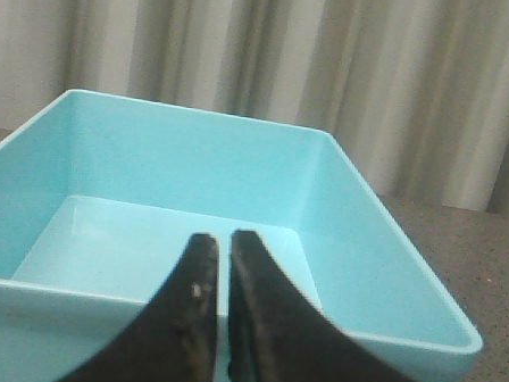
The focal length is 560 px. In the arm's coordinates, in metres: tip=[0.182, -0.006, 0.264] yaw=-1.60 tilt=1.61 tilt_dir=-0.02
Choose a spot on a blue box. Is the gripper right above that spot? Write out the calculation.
Blue box: at (26, 235)
Spot straight below the gripper: below the picture
Gap right in the picture ~ -0.103 m
Gap up in the picture ~ 0.261 m
Picture right, in the arm's axes = (cos(yaw), sin(yaw)) = (cos(-1.60), sin(-1.60)) = (-0.029, -1.000)
Picture up, in the arm's axes = (-sin(yaw), cos(yaw)) = (1.000, -0.029)
Move = gap right * picture right + gap up * picture up = -0.103 * (-0.029, -1.000) + 0.261 * (1.000, -0.029) = (0.264, 0.095) m
Target = tip + move = (0.182, -0.006) + (0.264, 0.095) = (0.446, 0.089) m
Distance to move = sqrt(0.264**2 + 0.095**2) = 0.281 m
Lined up (within 0.02 m)? 0.281 >= 0.02, so no
